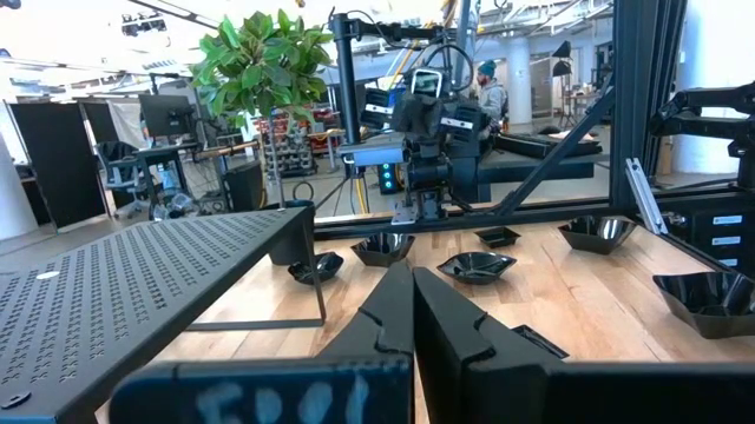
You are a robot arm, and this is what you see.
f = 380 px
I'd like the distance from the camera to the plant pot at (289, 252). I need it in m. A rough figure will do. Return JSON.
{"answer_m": 0.73}

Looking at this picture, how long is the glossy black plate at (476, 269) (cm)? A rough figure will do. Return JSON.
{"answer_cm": 11}

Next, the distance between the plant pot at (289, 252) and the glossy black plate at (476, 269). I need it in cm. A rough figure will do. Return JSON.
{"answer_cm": 35}

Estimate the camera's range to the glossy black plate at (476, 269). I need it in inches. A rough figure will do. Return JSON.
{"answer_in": 25}

